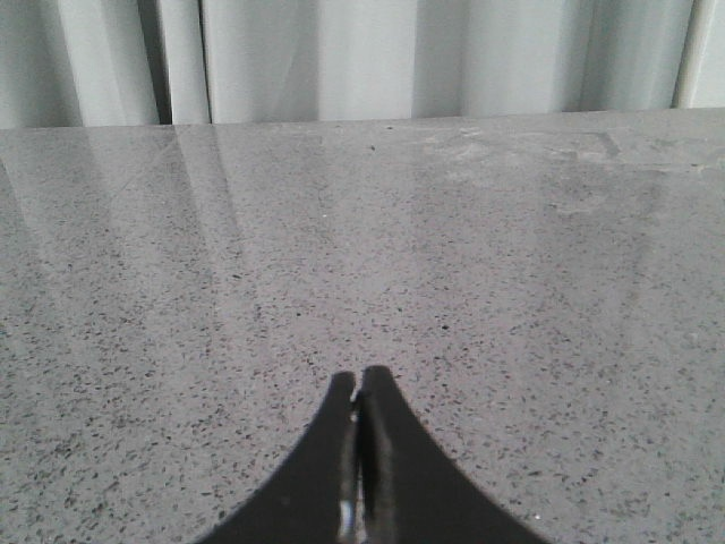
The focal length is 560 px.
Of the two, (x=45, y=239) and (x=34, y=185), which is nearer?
(x=45, y=239)

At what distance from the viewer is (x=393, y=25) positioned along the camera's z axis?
0.60 meters

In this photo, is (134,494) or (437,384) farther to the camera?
(437,384)

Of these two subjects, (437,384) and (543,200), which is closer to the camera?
(437,384)

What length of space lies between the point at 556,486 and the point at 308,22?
541mm

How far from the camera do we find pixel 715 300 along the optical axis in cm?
28.6

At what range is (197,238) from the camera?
1.217 feet

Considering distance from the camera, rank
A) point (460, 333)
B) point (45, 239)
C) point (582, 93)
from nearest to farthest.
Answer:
point (460, 333) < point (45, 239) < point (582, 93)

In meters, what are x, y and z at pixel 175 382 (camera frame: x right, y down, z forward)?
(-0.079, 0.053, 0.242)

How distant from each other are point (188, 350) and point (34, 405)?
0.06 metres

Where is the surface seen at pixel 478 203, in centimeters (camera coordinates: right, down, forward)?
(8.8, -4.1, 41.0)

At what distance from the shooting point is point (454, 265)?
0.33m

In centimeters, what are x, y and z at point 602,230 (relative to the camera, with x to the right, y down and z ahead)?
(15.7, -1.8, 36.3)

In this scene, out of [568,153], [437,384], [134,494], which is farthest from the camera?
[568,153]

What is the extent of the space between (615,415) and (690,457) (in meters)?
0.03

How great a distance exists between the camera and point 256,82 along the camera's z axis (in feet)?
2.05

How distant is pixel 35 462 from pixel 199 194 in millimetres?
270

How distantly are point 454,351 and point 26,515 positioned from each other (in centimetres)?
17.4

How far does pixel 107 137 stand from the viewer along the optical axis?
59.4 centimetres

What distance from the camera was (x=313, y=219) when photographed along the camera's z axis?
0.39m

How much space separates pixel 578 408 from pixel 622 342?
5.4cm

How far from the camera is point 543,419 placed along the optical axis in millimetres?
217

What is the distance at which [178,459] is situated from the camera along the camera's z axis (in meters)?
0.20
